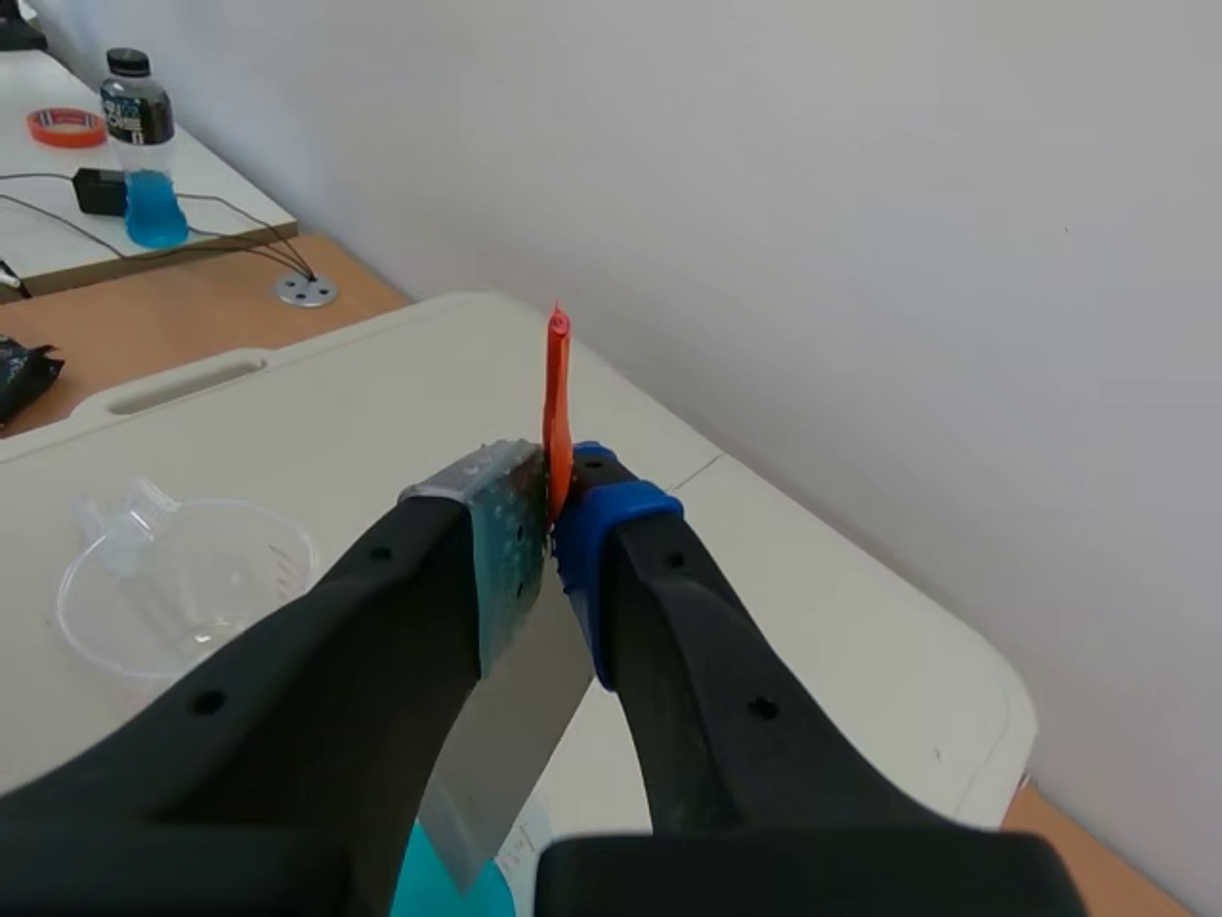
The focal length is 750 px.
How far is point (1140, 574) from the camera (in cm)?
56.2
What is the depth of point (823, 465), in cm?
69.8
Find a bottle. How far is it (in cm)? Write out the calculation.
Location: (138, 109)
Endpoints: (125, 48), (164, 247)
Size in pixels = √((164 - 125)² + (247 - 48)²) = 203 px
True size ≈ 22.5 cm
Distance from the camera = focal length × true size / size in pixels = 750 × 22.5 / 203 = 83.1 cm
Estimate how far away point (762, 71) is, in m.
0.579
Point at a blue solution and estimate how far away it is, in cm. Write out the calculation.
Location: (155, 218)
Endpoints: (156, 172), (156, 247)
Size in pixels = 247 - 172 = 75 px
True size ≈ 9.0 cm
Distance from the camera = focal length × true size / size in pixels = 750 × 9.0 / 75 = 90.0 cm
